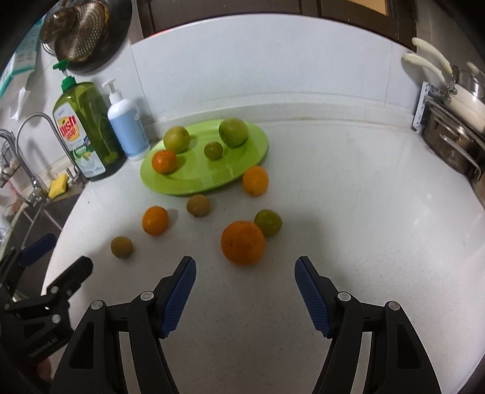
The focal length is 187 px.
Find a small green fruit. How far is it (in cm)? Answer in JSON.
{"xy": [268, 222], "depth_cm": 17.9}
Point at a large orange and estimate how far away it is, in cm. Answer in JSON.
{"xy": [243, 243], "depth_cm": 15.5}
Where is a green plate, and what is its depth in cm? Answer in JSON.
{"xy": [251, 158], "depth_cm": 26.2}
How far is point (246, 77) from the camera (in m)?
0.315
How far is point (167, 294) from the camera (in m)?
0.075
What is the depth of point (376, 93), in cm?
31.4
